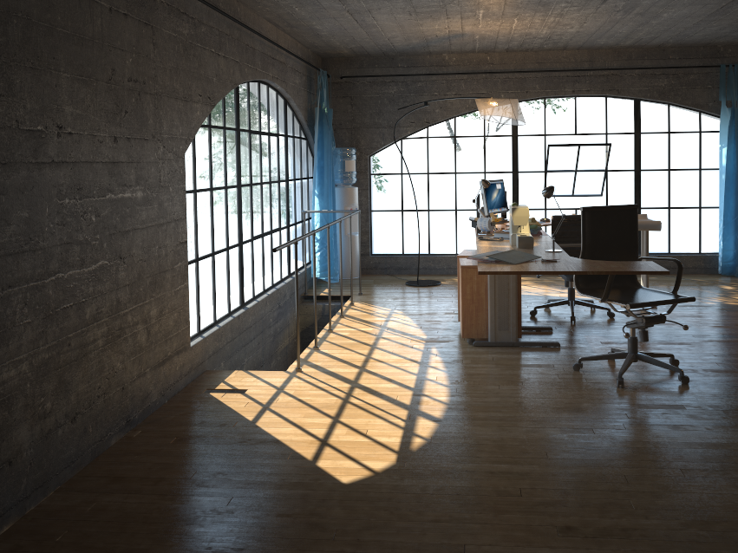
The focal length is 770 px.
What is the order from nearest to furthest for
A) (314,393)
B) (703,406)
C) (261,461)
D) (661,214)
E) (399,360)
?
(261,461) < (703,406) < (314,393) < (399,360) < (661,214)

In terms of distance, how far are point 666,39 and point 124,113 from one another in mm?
5949

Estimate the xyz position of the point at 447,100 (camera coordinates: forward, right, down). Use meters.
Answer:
(8.52, 0.89, -1.99)

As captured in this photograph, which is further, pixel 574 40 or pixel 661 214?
pixel 661 214

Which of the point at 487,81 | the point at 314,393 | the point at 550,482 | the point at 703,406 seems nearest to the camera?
the point at 550,482

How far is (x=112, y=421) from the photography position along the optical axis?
374 centimetres

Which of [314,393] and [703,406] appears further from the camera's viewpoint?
[314,393]

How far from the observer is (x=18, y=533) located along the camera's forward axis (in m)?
2.90

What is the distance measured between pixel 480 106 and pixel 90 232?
4116 mm

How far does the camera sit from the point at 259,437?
3.79 meters

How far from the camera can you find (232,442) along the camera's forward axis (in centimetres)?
373

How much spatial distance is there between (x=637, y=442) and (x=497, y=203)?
361 cm

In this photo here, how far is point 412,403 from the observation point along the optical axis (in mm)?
4240

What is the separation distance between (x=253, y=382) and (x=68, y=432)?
4.83 ft

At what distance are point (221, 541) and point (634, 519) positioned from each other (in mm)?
1478

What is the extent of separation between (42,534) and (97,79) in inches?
75.2

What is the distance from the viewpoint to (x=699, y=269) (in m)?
8.44

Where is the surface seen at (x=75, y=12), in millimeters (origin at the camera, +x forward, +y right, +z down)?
(3256, -1273, -1144)

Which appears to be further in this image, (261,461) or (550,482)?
(261,461)

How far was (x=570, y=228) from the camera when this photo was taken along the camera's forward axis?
6139 mm

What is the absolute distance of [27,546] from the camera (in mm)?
2804

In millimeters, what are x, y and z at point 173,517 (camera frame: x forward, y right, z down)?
(2991, -730, 891)

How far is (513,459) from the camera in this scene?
3.43m
